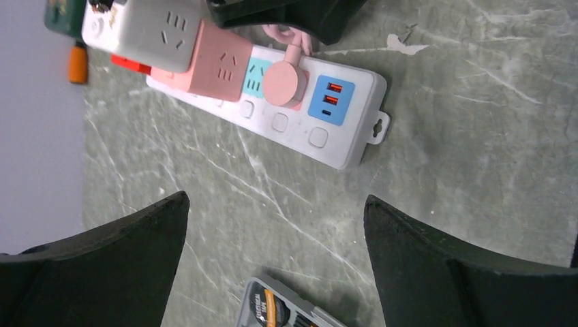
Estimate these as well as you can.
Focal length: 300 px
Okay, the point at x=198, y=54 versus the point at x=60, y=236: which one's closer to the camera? point at x=198, y=54
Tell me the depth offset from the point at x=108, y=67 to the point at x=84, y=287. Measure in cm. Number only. -42.9
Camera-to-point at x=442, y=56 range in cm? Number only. 21.5
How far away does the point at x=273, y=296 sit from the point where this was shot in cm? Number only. 29.2
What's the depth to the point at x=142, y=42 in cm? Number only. 20.1
